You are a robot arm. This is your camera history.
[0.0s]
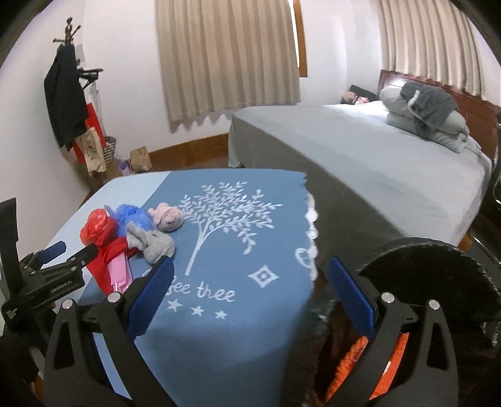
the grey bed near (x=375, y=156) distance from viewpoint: 57 cm
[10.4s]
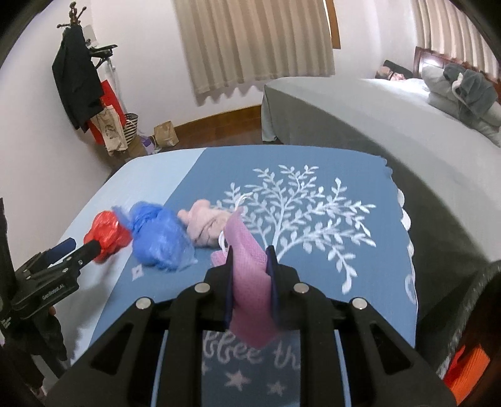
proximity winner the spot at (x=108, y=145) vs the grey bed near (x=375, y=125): the grey bed near (x=375, y=125)
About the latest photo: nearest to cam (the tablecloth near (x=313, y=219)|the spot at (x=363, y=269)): the spot at (x=363, y=269)
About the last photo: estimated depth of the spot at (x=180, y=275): 18 cm
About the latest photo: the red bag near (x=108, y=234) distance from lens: 19 cm
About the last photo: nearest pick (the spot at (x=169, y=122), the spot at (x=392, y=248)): the spot at (x=392, y=248)
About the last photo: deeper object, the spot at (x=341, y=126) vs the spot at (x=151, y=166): the spot at (x=341, y=126)
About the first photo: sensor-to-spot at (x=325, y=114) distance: 124 cm
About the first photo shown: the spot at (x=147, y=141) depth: 186 cm
